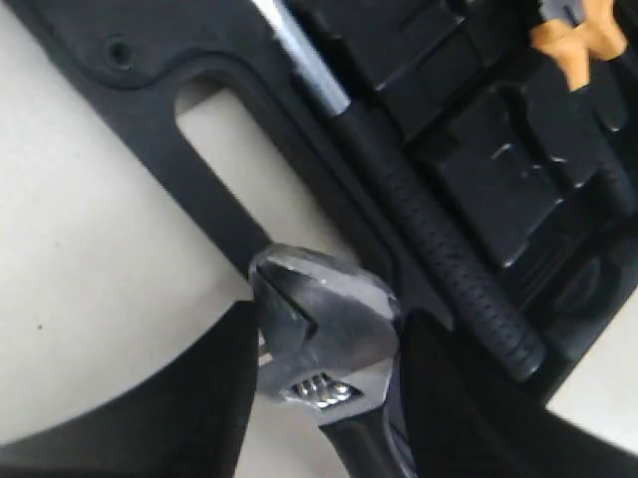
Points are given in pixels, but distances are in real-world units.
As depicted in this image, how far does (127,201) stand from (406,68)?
10.9 cm

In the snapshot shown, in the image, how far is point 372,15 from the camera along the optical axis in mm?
173

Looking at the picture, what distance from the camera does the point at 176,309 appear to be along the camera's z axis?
0.556ft

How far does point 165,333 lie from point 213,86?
0.281ft

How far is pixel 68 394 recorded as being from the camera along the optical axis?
157mm

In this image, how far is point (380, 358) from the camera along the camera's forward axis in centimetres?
12.1

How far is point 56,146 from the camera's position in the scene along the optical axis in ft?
0.508

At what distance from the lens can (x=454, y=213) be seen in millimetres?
189

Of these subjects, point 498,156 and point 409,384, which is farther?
point 498,156

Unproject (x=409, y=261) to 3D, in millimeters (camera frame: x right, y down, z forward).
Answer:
(33, 15, 180)

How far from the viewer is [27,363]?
0.153 meters

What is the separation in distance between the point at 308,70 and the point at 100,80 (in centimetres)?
6.2

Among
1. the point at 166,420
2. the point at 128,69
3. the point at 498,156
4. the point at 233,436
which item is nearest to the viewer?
the point at 166,420

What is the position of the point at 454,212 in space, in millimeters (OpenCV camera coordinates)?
(52, -3, 189)

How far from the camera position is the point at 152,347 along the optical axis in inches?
6.56

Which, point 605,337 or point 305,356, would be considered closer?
point 305,356

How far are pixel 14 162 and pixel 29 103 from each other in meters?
0.019

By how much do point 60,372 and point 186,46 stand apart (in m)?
0.108

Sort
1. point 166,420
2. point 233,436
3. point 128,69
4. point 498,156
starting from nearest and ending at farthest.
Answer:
1. point 166,420
2. point 233,436
3. point 128,69
4. point 498,156

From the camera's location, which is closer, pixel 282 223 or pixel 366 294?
pixel 366 294

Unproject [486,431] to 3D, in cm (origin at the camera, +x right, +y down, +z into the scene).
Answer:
(2.2, 2.8, 6.6)

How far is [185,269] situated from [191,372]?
92 mm

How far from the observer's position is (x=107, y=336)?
0.528 feet
